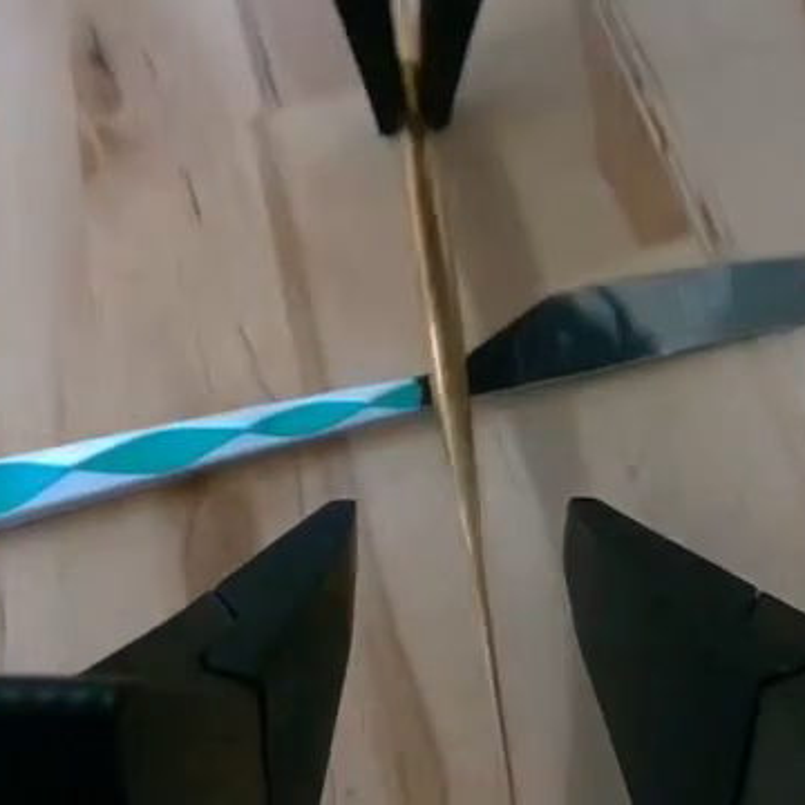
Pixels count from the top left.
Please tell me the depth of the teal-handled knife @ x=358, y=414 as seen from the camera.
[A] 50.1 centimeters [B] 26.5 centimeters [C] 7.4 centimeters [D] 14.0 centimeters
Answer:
D
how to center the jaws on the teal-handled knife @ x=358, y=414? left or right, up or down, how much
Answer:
Left by 1.9 centimeters, then up by 0.7 centimeters
